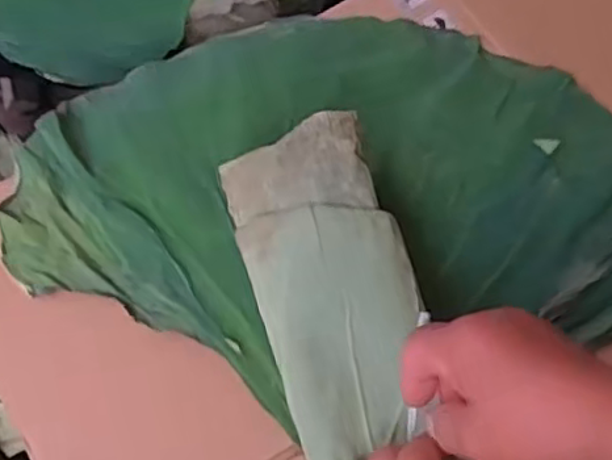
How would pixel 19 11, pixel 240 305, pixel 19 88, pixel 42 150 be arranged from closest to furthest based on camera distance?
pixel 240 305 → pixel 42 150 → pixel 19 11 → pixel 19 88

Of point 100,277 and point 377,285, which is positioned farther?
point 100,277

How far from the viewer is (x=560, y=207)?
506 millimetres

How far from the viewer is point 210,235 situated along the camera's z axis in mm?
514

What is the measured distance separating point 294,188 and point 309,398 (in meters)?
0.118

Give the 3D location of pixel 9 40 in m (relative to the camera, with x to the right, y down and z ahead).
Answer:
(-0.231, -0.148, 0.633)

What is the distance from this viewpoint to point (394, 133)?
0.533 meters

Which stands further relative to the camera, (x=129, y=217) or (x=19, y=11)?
(x=19, y=11)

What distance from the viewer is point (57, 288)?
502 mm

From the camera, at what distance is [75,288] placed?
0.502m

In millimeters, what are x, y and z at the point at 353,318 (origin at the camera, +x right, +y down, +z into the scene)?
(27, 50, 435)

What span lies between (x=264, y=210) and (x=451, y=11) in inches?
9.54

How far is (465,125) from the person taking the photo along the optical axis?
53.5cm

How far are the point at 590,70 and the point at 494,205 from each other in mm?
134

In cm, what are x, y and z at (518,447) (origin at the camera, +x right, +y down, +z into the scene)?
(8.5, 8.8, 30.4)

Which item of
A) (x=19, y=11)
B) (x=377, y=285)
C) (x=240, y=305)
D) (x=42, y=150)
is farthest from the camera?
(x=19, y=11)

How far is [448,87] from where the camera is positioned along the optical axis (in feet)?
1.791

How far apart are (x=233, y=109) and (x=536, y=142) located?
21.4 centimetres

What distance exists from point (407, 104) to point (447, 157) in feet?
0.153

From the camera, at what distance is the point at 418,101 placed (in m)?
0.542

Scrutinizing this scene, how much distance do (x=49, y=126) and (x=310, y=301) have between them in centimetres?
24.2

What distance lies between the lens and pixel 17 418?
465 millimetres

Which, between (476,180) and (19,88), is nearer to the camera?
(476,180)
